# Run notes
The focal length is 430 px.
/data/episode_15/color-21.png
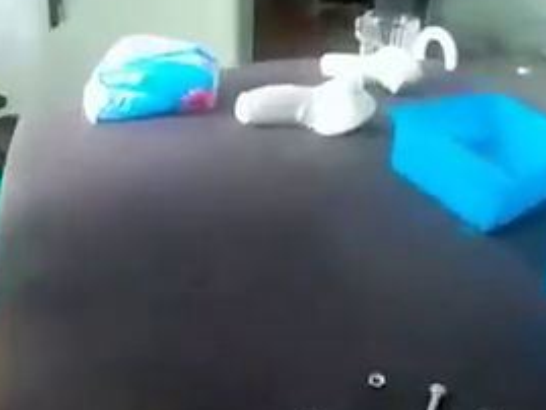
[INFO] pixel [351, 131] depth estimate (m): 0.421
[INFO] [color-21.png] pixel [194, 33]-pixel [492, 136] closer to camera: pixel [492, 136]
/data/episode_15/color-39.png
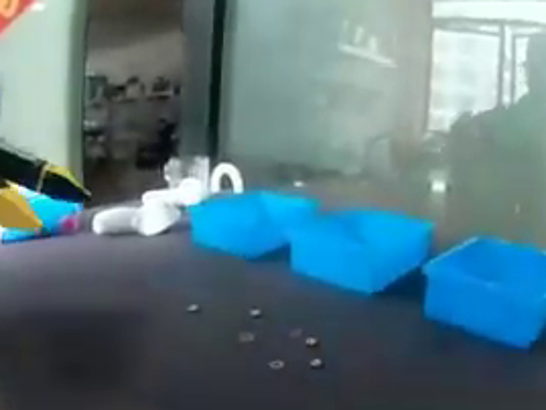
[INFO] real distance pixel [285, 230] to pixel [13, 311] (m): 0.352
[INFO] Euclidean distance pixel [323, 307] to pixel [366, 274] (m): 0.059
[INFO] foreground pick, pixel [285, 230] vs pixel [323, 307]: pixel [323, 307]
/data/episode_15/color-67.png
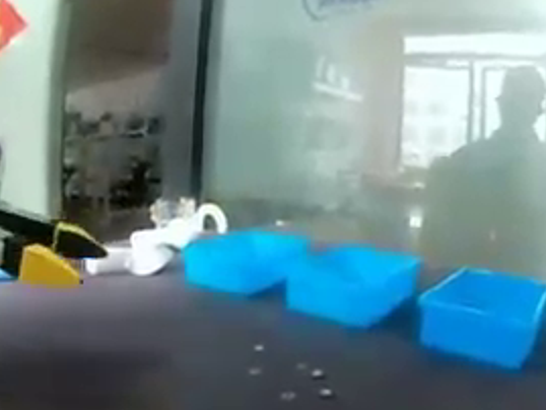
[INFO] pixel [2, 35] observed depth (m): 1.413
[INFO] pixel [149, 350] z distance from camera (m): 0.376
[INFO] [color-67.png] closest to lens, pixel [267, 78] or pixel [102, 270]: pixel [102, 270]
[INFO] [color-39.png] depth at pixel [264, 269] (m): 0.498
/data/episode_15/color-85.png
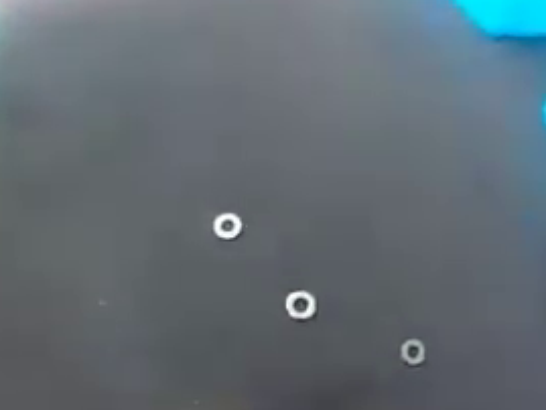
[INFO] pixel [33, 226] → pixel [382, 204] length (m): 0.143
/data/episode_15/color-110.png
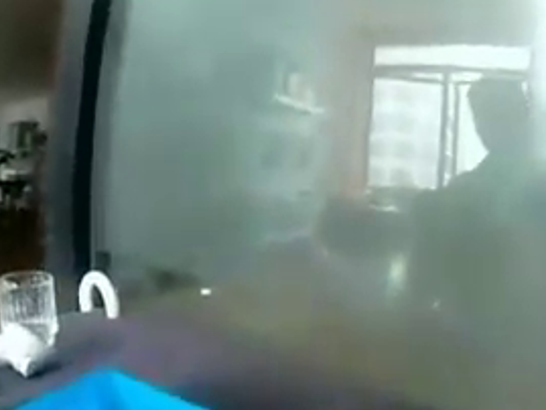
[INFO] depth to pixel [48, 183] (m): 0.698
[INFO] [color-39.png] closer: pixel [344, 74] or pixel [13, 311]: pixel [13, 311]
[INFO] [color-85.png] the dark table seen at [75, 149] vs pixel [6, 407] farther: dark table seen at [75, 149]
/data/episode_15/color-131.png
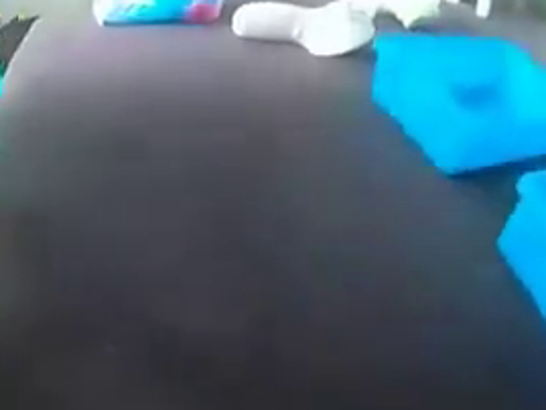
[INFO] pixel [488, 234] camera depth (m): 0.246
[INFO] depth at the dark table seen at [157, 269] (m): 0.213
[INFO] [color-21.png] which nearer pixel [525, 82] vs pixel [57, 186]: pixel [57, 186]
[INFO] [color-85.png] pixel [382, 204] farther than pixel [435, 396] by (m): 0.038
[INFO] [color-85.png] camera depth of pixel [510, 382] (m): 0.125
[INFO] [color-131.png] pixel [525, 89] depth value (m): 0.342
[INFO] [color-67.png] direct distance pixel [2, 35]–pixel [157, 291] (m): 1.524
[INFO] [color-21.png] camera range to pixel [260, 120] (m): 0.417
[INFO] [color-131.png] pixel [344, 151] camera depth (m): 0.291
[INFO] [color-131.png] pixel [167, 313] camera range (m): 0.196
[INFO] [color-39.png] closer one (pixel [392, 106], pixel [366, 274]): pixel [366, 274]
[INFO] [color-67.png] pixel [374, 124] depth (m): 0.797
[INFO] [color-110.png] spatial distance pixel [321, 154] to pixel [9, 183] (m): 1.112
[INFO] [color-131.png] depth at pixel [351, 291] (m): 0.211
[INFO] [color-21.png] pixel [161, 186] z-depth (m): 0.333
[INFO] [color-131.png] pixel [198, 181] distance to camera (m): 0.260
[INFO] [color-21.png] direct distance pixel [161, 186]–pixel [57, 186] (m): 0.095
